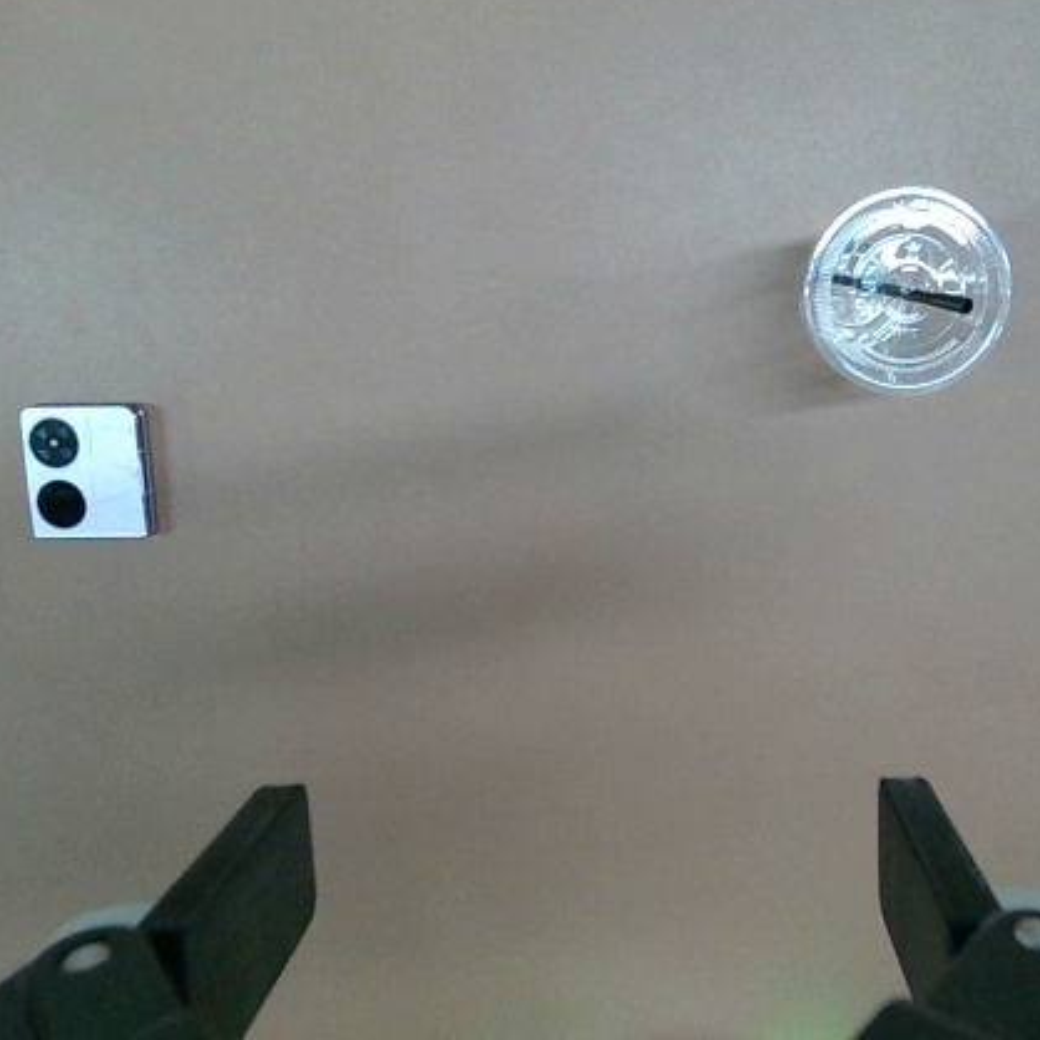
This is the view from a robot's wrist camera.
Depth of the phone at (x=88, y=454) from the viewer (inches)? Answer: 23.8 in
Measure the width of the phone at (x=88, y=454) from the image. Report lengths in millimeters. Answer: 80 mm
